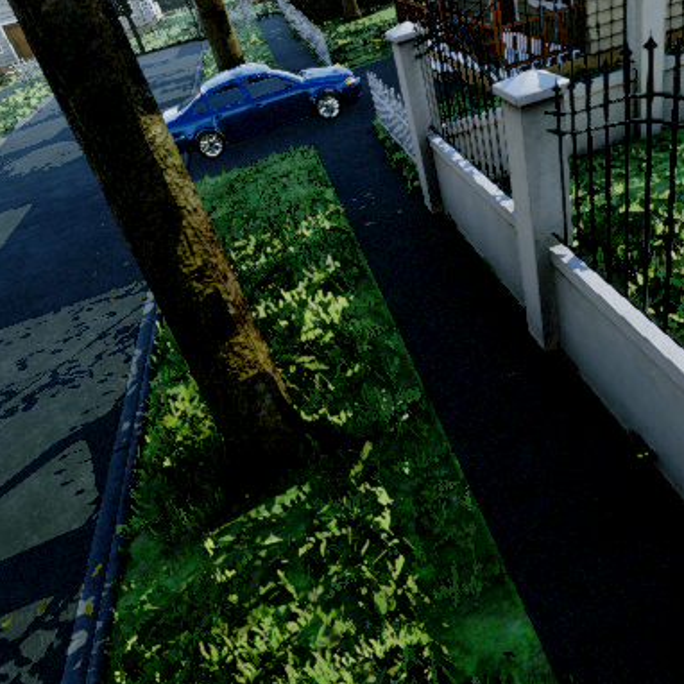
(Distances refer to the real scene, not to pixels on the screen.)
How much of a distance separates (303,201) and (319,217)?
884mm

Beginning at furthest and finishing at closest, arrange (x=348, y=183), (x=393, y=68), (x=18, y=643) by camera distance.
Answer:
(x=393, y=68) → (x=348, y=183) → (x=18, y=643)

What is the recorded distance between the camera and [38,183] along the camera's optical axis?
14677 millimetres

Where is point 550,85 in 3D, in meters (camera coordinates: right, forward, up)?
(1.48, 3.75, 1.83)

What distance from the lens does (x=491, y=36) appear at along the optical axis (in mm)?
10367

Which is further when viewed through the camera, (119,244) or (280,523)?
(119,244)

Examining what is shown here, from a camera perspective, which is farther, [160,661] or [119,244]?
[119,244]

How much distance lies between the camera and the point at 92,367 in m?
7.42

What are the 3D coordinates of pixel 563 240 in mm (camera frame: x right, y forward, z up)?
(1770, 4354, 816)

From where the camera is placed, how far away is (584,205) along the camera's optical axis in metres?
6.88

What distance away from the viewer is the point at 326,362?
19.8ft

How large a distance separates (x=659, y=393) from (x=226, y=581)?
3.35m

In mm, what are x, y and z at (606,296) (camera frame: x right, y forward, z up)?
(1882, 3897, 333)

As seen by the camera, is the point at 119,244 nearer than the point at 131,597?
No

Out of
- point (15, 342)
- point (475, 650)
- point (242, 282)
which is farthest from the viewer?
point (15, 342)

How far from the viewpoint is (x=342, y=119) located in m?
12.4

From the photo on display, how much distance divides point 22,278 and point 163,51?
24922 millimetres

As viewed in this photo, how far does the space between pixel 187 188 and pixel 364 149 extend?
7.39 m

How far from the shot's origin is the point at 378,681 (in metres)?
3.70

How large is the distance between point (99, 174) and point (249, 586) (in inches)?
120

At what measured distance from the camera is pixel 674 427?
362cm

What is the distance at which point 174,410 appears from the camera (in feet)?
20.1

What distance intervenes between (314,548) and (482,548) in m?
1.25
